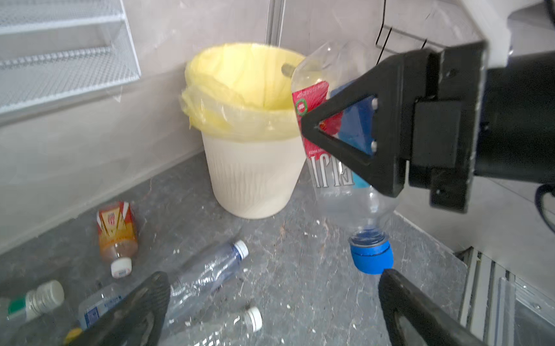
**Question:** how far away is the spot at (446, 12) from the camera in this shot
Answer in cm. Roughly is fine.
**Answer:** Roughly 39 centimetres.

**Question:** Taking depth into account, what's the distance between the spot at (24, 148) and the spot at (446, 12)? Answer in cm. Roughly is fine.
**Answer:** Roughly 80 centimetres.

**Question:** Please tell me the depth of the spot at (509, 326) as seen from the camera. Answer in cm. Roughly is fine.
**Answer:** Roughly 46 centimetres.

**Question:** How distant is the spot at (509, 326) from the spot at (195, 319)? Answer in cm. Roughly is fine.
**Answer:** Roughly 62 centimetres.

